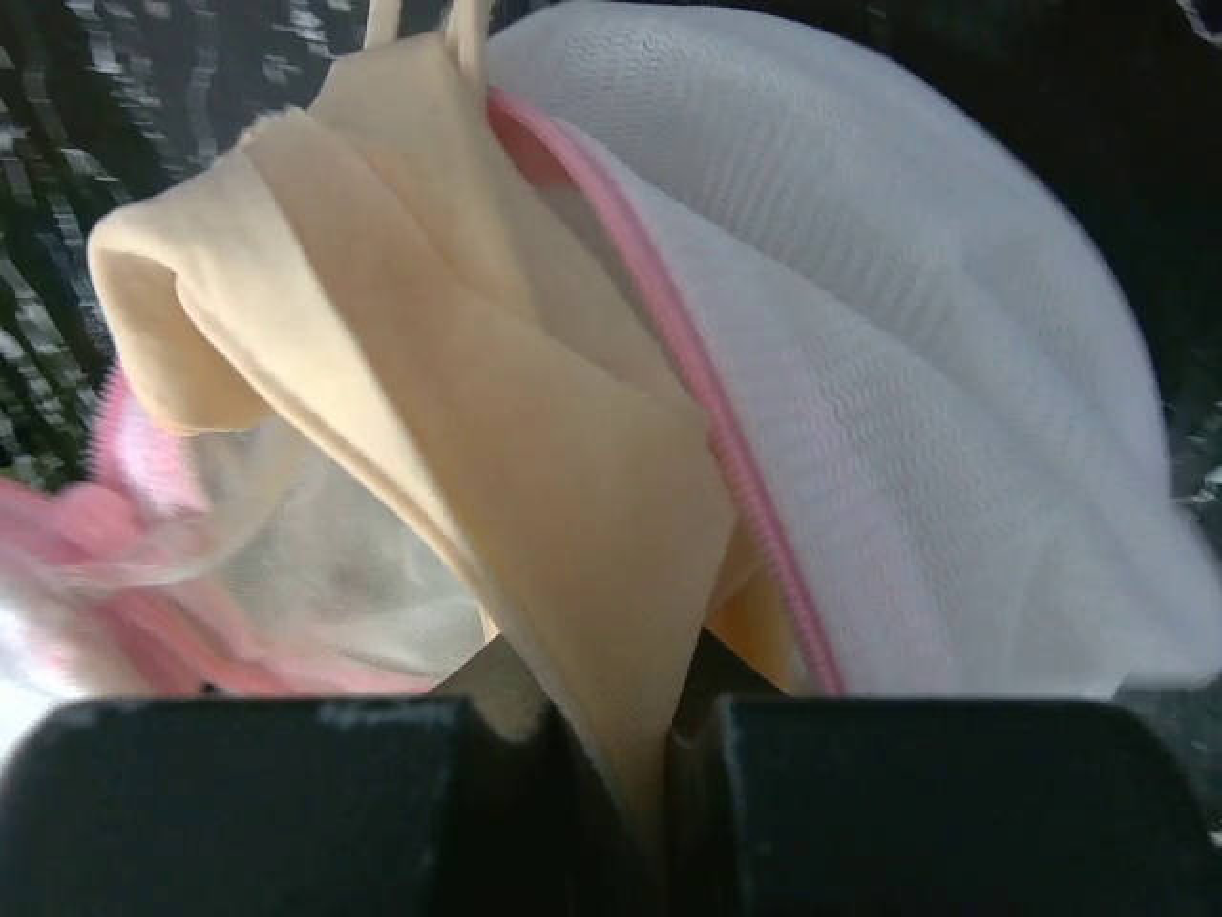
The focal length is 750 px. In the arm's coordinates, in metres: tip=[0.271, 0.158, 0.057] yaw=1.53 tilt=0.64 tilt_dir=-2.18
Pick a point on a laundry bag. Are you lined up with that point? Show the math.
Laundry bag: pixel (919, 415)
Spot straight below the gripper: (713, 460)
Error right in the image ~ 0.050 m
Error up in the image ~ 0.046 m
Image right, in the arm's axes = (cos(yaw), sin(yaw)) = (cos(1.53), sin(1.53)) = (0.041, 0.999)
Image up, in the arm's axes = (-sin(yaw), cos(yaw)) = (-0.999, 0.041)
Move = error right * image right + error up * image up = 0.050 * (0.041, 0.999) + 0.046 * (-0.999, 0.041) = (-0.044, 0.052) m
Goal = tip + move = (0.271, 0.158) + (-0.044, 0.052) = (0.227, 0.210) m
Length of the move = sqrt((-0.044)**2 + 0.052**2) = 0.068 m
Lined up (within 0.02 m)? 0.068 >= 0.02, so no
